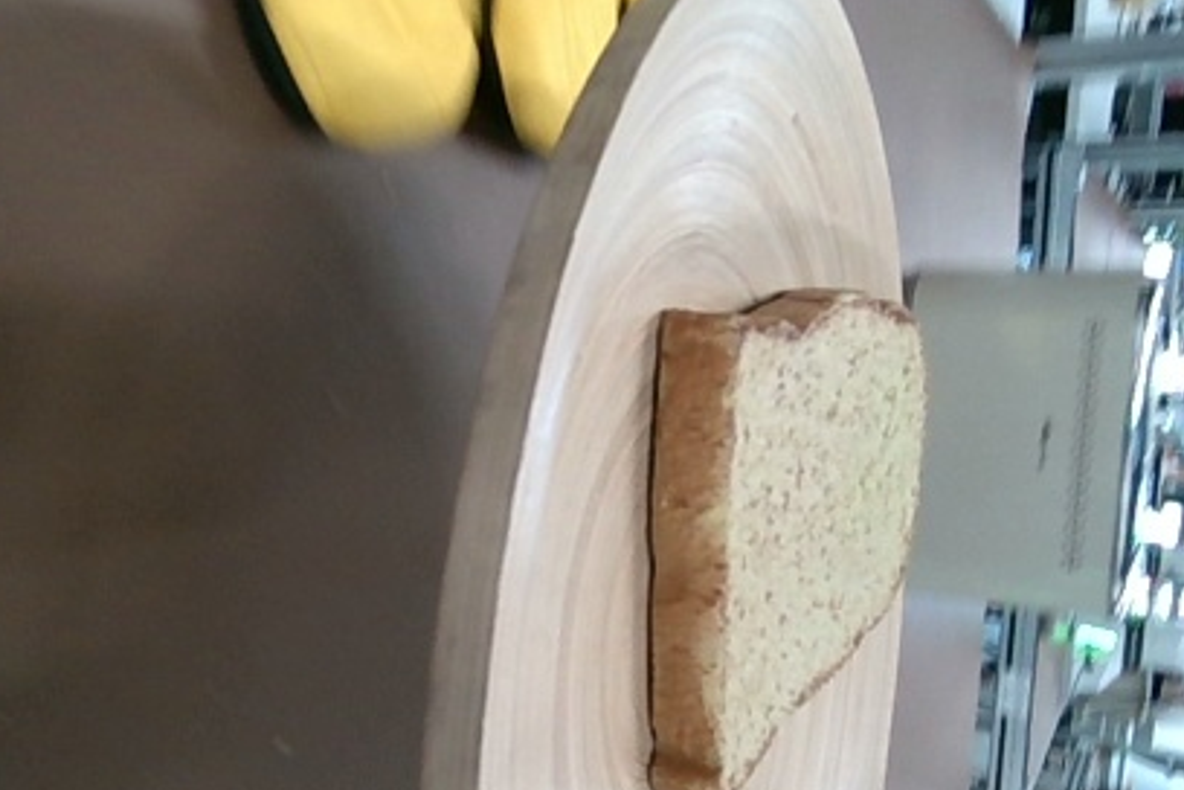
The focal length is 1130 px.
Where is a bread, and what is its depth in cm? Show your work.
Pixel: (790, 410)
Edge pixels: (772, 739), (796, 292)
Size in the image = √((796 − 772)² + (739 − 292)²) = 448 px
Real size ≈ 11.0 cm
Distance from the camera = focal length × real size / size in the image = 1130 × 11.0 / 448 = 27.7 cm
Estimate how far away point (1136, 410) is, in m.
0.765
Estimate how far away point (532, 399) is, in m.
0.142
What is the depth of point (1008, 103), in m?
1.255
